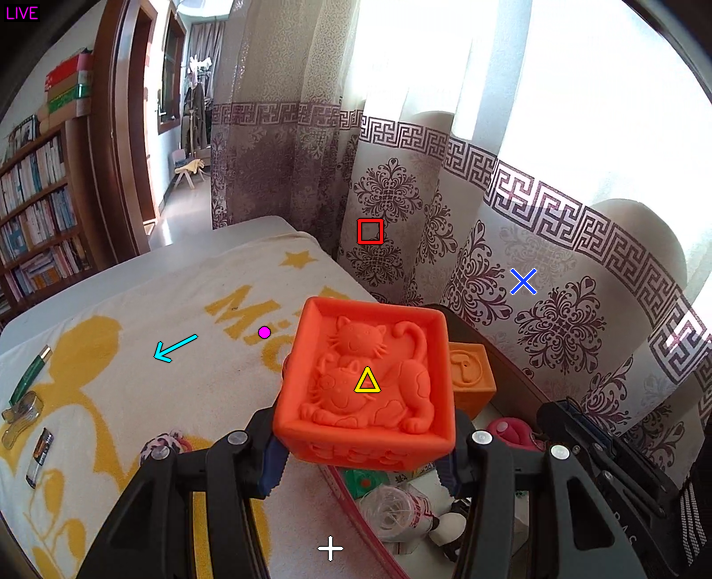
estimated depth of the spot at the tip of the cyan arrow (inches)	9.8
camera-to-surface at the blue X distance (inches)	9.5
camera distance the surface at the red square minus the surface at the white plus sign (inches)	15.5
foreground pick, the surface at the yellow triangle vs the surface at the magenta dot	surface at the yellow triangle
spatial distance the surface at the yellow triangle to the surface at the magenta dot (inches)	9.6
